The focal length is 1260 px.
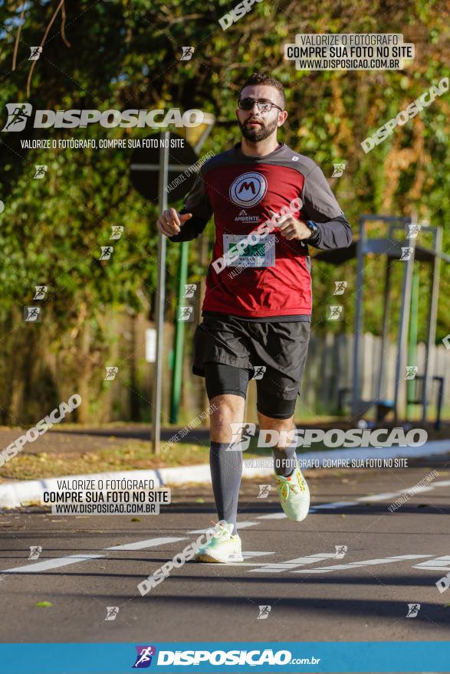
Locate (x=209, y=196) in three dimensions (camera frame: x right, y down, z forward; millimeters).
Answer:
(-76, -697, 6250)

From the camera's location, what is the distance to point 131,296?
1753 cm

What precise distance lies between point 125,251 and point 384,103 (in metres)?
4.13

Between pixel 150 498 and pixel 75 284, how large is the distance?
692cm

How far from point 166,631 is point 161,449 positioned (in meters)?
7.69

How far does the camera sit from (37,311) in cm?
1439

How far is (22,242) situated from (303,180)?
9647mm

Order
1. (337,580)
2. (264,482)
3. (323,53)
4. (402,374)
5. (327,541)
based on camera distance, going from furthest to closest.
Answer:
1. (402,374)
2. (323,53)
3. (264,482)
4. (327,541)
5. (337,580)

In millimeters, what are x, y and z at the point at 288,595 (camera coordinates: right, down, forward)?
(267, 1087, 5297)

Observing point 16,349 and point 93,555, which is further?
point 16,349

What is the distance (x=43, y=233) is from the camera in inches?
611

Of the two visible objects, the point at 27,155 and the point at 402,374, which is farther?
the point at 402,374

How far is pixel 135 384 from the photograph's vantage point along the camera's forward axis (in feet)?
60.7

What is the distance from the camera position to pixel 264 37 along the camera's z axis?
14.8 metres

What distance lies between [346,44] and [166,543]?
8591 millimetres

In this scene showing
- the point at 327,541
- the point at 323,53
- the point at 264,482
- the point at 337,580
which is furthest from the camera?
the point at 323,53

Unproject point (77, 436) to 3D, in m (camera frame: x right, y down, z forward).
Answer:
(-1.52, 1.02, 13.02)

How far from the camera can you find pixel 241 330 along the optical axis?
241 inches

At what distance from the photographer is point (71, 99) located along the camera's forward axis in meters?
14.9

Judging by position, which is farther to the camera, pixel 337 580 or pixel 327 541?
pixel 327 541

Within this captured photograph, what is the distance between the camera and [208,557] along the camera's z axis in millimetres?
6113

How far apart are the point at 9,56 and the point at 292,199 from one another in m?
8.86

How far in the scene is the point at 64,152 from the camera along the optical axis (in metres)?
15.0
